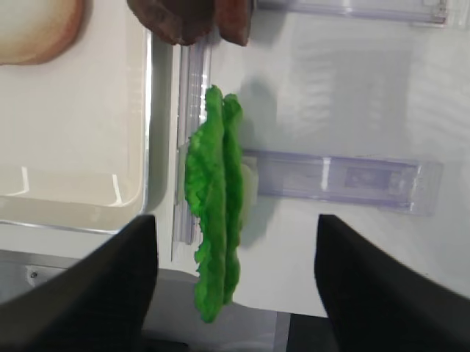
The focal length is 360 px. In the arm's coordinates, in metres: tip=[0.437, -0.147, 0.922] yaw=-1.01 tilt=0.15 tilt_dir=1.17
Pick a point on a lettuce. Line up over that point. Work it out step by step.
Lettuce: at (216, 199)
Going straight down, the gripper lands at: (244, 191)
Gap right in the picture ≈ -0.009 m
Gap up in the picture ≈ 0.006 m (measured in the arm's xy plane; from this camera angle, the point appears below the landing spot)
Picture right, in the arm's axes = (cos(yaw), sin(yaw)) = (cos(-1.01), sin(-1.01)) = (0.532, -0.847)
Picture up, in the arm's axes = (-sin(yaw), cos(yaw)) = (0.847, 0.532)
Move = gap right × picture right + gap up × picture up = -0.009 × (0.532, -0.847) + 0.006 × (0.847, 0.532) = (0.000, 0.011) m
Goal = tip + move = (0.437, -0.147) + (0.000, 0.011) = (0.437, -0.136) m
Length of the move = √(0.000² + 0.011²) = 0.011 m
Lined up to begin with (within 0.02 m)? 0.011 < 0.02, so yes
